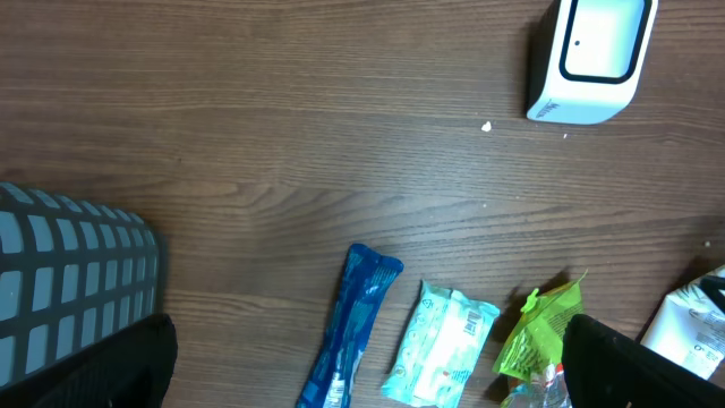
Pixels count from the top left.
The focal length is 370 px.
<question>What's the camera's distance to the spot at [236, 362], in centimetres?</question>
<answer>About 40.5 cm.</answer>
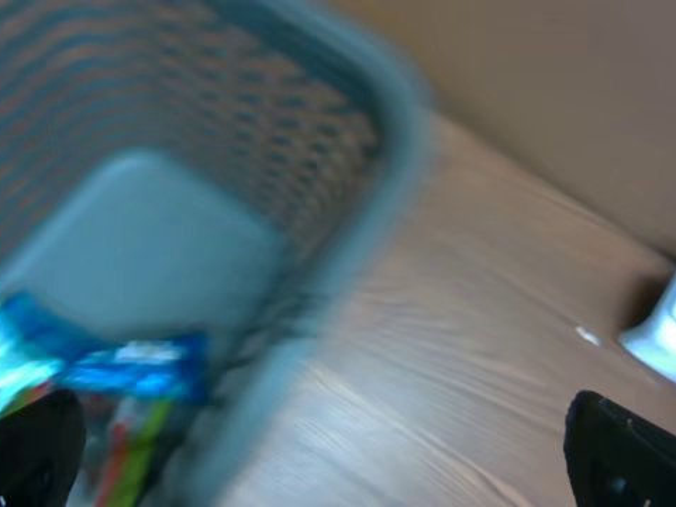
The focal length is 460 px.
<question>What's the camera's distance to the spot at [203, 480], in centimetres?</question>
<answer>About 18.3 cm.</answer>
